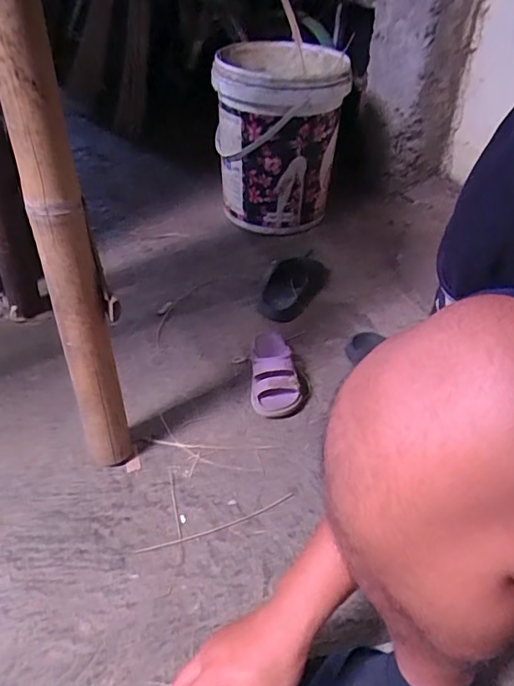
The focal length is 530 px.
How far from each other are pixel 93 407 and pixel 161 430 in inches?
6.11

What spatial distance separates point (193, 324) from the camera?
3.497ft

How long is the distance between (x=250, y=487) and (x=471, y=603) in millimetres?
529

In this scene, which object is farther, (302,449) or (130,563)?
(302,449)

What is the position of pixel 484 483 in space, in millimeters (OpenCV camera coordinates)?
(94, 58, 217)

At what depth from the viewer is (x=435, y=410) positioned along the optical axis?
0.225 meters

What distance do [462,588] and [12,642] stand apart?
56.4 centimetres

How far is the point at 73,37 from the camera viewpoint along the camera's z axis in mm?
1743

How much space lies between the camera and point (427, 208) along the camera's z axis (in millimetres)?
1376

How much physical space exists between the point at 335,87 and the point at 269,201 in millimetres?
289

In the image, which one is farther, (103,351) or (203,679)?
(103,351)

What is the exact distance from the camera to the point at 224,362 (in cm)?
97.5

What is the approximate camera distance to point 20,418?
33.39 inches

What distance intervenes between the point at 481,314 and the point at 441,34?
1.241 meters

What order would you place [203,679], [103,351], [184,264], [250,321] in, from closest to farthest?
[203,679] < [103,351] < [250,321] < [184,264]

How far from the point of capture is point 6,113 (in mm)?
496

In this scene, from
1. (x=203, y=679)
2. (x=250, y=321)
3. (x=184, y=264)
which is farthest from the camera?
(x=184, y=264)

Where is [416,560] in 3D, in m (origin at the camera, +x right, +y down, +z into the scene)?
(0.078, 0.106, 0.257)

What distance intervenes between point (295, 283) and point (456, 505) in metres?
0.925

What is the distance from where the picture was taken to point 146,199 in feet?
4.850

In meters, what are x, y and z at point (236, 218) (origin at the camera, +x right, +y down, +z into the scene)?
(-0.052, -0.318, 1.343)

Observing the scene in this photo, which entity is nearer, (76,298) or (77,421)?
(76,298)

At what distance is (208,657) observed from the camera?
18.68 inches
